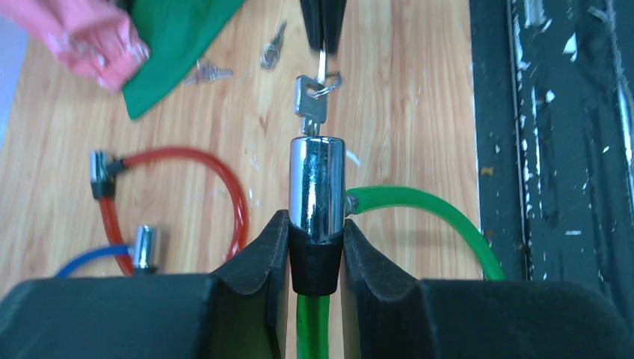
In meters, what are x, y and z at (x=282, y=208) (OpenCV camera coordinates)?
(-0.039, 0.025, 0.313)

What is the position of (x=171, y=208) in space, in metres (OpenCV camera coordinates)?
(-0.172, 0.029, 0.365)

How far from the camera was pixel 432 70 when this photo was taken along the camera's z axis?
0.29 metres

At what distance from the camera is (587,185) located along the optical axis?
0.23 metres

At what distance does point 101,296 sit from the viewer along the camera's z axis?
33 mm

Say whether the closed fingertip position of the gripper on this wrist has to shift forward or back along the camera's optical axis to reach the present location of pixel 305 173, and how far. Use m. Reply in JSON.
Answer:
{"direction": "back", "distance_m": 0.033}

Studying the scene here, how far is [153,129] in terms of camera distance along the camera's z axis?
15.80 inches

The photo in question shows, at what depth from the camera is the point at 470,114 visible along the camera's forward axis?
267 millimetres

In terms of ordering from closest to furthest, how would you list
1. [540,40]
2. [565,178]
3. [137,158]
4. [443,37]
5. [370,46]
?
[565,178] → [540,40] → [443,37] → [370,46] → [137,158]

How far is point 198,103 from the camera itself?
382 mm

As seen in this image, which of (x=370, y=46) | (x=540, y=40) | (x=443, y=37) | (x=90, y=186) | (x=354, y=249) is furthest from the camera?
(x=90, y=186)

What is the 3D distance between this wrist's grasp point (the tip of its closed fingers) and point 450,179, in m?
0.16

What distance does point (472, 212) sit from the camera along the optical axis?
251mm

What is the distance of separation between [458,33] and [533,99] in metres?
0.09

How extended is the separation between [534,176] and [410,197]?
0.433 ft

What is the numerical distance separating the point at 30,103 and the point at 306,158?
2.059 feet

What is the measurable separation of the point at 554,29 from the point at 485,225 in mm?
167

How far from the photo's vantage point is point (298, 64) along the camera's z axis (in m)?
0.34

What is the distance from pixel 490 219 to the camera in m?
0.25

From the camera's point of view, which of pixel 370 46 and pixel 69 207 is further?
pixel 69 207

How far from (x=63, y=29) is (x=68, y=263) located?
268 millimetres

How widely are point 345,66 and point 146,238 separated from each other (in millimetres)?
268

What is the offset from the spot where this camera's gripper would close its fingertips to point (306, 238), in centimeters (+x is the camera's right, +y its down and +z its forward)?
(-0.5, 0.1, -3.3)

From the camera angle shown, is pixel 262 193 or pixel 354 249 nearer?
pixel 354 249

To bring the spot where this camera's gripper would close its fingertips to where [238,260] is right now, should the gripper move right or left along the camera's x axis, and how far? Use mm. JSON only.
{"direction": "left", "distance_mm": 23}

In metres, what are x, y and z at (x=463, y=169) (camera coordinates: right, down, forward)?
(0.114, -0.011, 0.260)

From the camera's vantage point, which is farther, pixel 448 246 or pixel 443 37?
pixel 443 37
